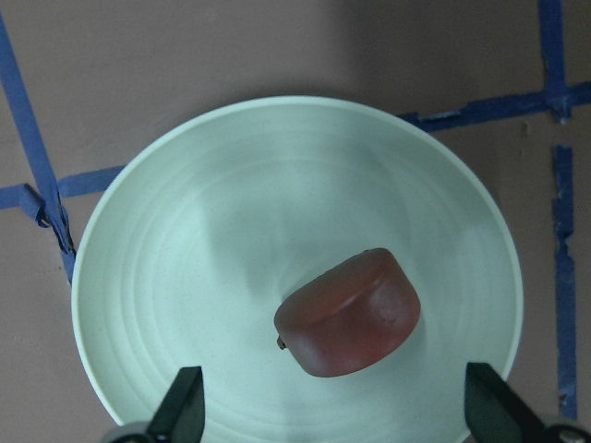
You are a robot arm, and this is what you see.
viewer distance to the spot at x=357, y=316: 17.0 cm.
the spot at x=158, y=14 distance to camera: 18.3 cm.
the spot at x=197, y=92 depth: 19.1 cm.
